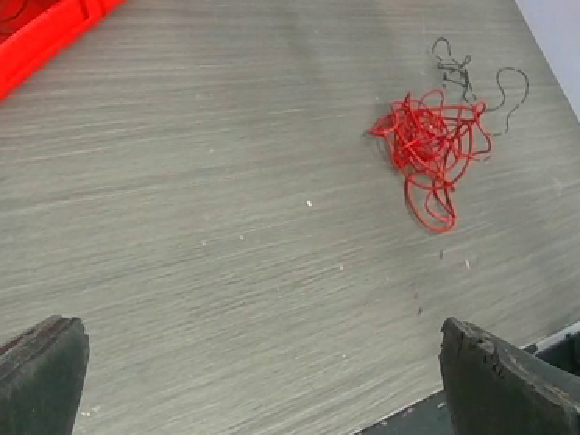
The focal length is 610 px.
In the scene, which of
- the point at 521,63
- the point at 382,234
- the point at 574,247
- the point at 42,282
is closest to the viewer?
the point at 42,282

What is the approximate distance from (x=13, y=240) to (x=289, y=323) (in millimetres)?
206

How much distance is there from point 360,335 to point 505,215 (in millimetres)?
267

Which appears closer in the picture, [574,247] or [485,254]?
[485,254]

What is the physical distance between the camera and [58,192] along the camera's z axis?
0.418 metres

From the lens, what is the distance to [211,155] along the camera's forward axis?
500mm

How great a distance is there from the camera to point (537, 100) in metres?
0.820

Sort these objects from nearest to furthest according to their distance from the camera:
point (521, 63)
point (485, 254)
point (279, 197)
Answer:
point (279, 197), point (485, 254), point (521, 63)

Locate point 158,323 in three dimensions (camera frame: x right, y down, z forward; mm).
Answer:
(-90, 73, 414)

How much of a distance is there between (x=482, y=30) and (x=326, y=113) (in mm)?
347

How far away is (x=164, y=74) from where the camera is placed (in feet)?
1.677

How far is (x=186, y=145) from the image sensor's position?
491mm

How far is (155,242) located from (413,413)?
251 millimetres

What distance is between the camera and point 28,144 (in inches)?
16.60

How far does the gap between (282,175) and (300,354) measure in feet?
0.514

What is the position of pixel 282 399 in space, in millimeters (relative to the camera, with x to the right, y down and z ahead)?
(-5, 133, 438)

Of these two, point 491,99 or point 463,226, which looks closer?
point 463,226

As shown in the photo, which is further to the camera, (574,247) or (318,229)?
(574,247)

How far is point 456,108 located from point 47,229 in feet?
1.586

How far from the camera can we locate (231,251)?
470 millimetres

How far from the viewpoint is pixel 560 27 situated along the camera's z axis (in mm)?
901

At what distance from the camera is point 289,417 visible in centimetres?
43.5

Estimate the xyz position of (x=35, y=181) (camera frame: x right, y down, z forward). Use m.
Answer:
(-0.173, -0.024, 0.413)
